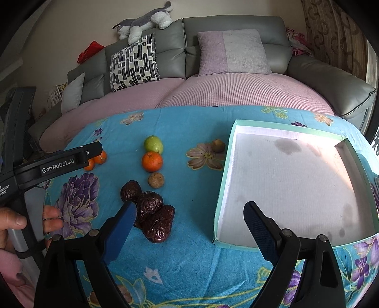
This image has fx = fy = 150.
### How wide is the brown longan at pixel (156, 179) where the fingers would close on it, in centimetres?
2.7 centimetres

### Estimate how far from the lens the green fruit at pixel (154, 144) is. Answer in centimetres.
27.9 centimetres

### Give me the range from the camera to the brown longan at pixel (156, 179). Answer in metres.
0.223 metres

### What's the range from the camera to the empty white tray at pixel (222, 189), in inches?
6.9 inches

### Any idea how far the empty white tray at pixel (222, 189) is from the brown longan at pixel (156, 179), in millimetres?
105 millimetres

